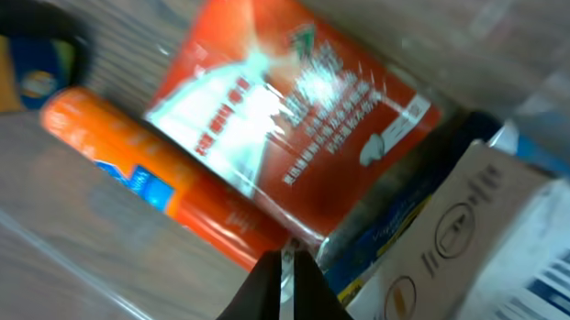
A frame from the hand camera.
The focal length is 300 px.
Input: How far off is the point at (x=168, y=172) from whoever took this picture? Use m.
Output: ~0.126 m
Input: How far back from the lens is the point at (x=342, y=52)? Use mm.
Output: ~95 mm
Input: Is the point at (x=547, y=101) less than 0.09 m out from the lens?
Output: No
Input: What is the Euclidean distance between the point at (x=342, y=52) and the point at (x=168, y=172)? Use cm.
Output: ~8.5 cm
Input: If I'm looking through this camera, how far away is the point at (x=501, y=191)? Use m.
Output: ~0.064 m
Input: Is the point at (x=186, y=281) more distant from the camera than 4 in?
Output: Yes
